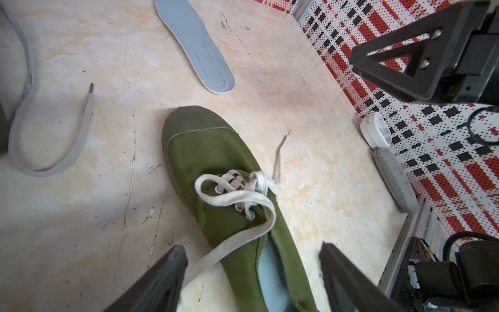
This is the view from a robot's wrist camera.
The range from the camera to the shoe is 0.16 meters.
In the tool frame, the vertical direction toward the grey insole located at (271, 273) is down.
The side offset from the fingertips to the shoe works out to 0.03 meters left.
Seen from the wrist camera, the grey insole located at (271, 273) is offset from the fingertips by 0.02 meters right.
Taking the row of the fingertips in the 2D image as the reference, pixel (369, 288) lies below it.
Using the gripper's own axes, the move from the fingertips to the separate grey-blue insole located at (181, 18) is 0.13 meters left, 0.15 meters up and 0.32 meters forward.
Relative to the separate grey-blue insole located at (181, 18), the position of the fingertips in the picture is lower.
